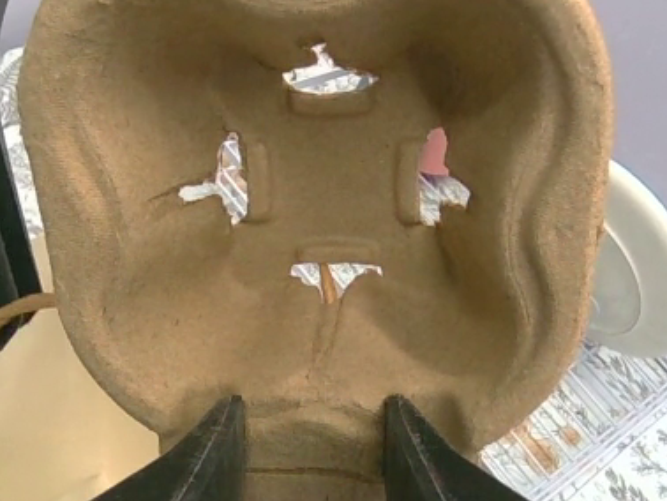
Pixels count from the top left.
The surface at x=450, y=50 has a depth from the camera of 137 mm.
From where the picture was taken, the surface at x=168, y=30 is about 133 mm away.
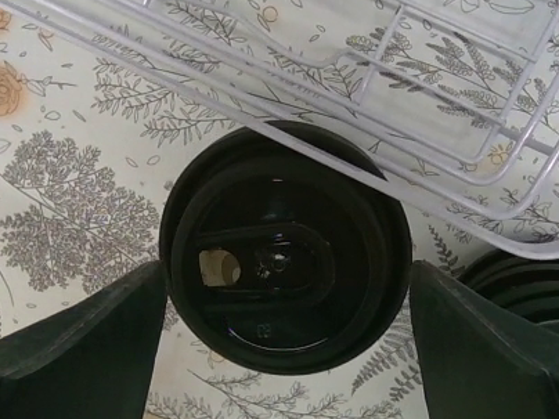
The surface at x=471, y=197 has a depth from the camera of 270 mm.
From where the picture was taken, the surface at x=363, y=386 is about 297 mm away.
